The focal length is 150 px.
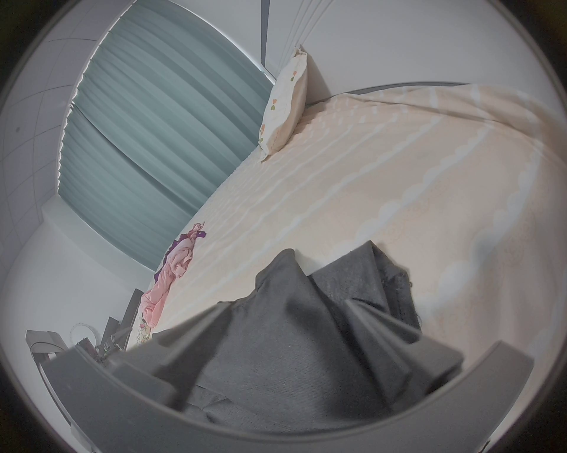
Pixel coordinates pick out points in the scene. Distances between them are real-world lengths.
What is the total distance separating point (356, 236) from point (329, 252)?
30mm

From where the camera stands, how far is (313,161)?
28.7cm

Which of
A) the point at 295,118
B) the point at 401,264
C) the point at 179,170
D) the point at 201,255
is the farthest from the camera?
the point at 179,170

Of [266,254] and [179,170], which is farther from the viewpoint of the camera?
[179,170]

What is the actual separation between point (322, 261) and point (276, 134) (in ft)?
1.67

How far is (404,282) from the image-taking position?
81 millimetres

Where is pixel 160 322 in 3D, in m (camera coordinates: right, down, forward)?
(-0.422, 0.327, 0.385)

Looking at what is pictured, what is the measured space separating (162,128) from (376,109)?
178.6cm

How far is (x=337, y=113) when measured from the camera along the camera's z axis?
366 millimetres

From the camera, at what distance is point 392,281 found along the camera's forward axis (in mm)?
86

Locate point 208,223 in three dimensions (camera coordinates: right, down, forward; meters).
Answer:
(-0.318, -0.015, 0.613)

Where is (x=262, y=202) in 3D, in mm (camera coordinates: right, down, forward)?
(-46, -54, 328)

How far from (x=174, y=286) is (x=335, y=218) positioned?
592 mm

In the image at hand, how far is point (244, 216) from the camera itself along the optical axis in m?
0.35

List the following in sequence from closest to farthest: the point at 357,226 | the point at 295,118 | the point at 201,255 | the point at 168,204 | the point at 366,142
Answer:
the point at 357,226
the point at 366,142
the point at 201,255
the point at 295,118
the point at 168,204

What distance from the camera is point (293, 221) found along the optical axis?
0.691ft

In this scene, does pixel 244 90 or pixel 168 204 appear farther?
pixel 168 204

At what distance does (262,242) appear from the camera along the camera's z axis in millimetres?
233

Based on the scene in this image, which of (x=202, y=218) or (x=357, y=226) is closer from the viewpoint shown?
(x=357, y=226)

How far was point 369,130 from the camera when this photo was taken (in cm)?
22.2

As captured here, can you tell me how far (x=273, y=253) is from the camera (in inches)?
7.87

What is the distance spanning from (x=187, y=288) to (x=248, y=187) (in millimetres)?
356

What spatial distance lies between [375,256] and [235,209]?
397 mm
